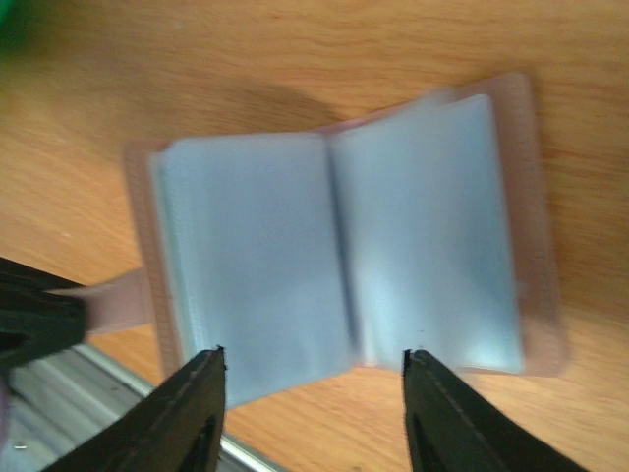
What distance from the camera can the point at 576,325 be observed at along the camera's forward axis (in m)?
0.131

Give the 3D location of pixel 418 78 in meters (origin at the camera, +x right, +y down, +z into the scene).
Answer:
(0.040, -0.058, 0.144)

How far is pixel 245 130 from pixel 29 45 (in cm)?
17.8

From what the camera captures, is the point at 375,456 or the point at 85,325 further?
the point at 375,456

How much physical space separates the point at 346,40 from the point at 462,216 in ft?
0.276

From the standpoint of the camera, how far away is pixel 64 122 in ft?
0.784

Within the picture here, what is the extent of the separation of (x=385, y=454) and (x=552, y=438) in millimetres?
67

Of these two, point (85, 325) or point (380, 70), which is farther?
point (380, 70)

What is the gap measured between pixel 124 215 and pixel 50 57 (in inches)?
4.45

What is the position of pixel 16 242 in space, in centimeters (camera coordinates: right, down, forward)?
(-21.6, 0.7, 28.0)

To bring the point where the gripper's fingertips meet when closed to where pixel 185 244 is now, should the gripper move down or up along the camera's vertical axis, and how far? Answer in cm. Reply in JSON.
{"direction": "up", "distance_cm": 3.0}

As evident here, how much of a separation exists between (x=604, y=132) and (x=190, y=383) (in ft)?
0.459

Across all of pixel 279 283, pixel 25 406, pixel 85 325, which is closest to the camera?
pixel 85 325

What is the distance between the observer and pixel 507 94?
0.132m

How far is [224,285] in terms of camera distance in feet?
0.441

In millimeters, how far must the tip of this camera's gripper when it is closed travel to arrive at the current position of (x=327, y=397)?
93

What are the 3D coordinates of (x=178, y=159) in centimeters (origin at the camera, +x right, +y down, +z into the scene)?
(-4.4, -2.4, 12.7)

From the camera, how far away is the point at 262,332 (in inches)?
5.52

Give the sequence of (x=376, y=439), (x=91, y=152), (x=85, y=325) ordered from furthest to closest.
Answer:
(x=91, y=152)
(x=376, y=439)
(x=85, y=325)

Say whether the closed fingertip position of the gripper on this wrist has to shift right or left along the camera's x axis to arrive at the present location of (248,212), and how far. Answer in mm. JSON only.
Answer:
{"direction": "left", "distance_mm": 23}

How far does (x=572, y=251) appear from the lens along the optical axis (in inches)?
5.08

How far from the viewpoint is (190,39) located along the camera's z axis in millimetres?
189

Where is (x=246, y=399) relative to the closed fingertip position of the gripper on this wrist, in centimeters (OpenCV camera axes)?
(-2.4, 2.7, 4.4)

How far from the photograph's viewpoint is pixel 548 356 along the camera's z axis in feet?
0.446

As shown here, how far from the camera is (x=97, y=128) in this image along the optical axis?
22.6 centimetres

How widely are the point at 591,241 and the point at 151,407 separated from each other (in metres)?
0.137
